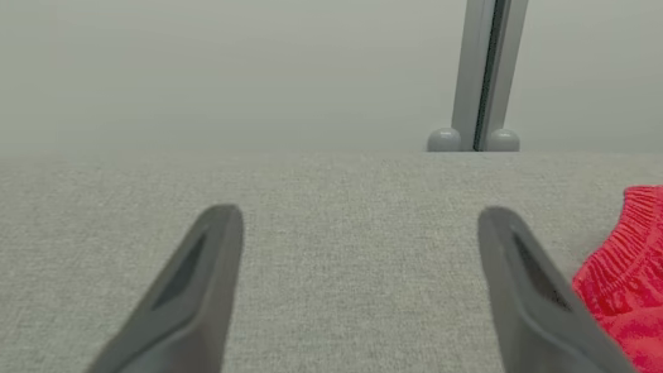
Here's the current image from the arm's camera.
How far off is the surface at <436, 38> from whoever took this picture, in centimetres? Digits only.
66.8

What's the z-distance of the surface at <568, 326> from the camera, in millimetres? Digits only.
77

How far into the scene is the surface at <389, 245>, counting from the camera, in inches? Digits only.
12.3

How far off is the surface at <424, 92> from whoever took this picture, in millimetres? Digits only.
702

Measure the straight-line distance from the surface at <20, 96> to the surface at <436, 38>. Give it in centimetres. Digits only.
46.7

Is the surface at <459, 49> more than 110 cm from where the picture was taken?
no

